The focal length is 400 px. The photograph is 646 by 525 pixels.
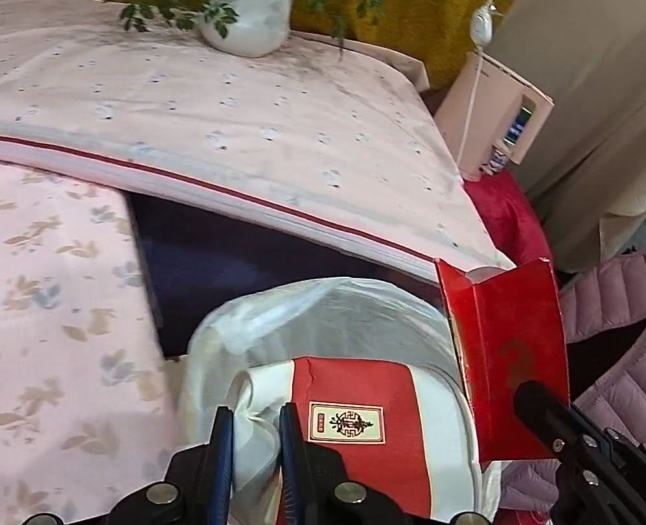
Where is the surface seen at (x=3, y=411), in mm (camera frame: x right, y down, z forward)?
(-188, 85, 168)

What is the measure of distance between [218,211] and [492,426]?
286mm

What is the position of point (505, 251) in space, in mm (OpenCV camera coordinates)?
(389, -32, 784)

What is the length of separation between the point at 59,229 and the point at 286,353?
22.6 centimetres

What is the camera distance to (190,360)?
23.1 centimetres

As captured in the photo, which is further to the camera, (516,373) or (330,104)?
(330,104)

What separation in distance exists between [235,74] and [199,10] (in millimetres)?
163

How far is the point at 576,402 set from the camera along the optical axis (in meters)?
0.60

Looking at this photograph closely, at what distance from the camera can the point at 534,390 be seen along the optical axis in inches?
6.01

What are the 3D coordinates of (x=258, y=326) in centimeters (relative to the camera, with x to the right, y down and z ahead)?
(-4.5, 4.5, 27.7)

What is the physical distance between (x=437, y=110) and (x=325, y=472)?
0.81 metres

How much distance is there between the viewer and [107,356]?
224 mm

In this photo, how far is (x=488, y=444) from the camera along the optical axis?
0.17 m

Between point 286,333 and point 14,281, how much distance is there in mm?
224

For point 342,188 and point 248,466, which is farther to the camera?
point 342,188

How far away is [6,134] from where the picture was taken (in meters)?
0.29

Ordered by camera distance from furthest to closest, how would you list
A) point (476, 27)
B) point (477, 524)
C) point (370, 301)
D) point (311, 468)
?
point (476, 27) → point (370, 301) → point (311, 468) → point (477, 524)

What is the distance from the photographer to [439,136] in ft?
2.14

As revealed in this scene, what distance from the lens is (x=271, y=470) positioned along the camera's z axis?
0.328ft

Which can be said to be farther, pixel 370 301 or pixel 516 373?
pixel 370 301

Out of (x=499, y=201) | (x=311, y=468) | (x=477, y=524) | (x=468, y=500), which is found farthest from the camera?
(x=499, y=201)

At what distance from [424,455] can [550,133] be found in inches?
42.50

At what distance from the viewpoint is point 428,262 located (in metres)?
0.39
